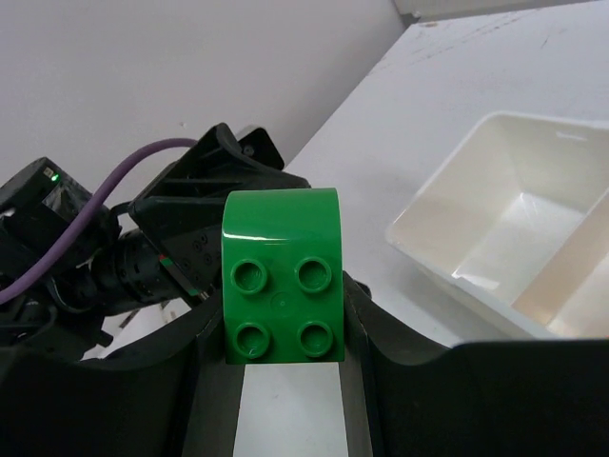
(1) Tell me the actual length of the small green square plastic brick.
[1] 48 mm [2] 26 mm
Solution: [1] 48 mm
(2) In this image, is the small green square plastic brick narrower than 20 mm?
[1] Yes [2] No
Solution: [2] No
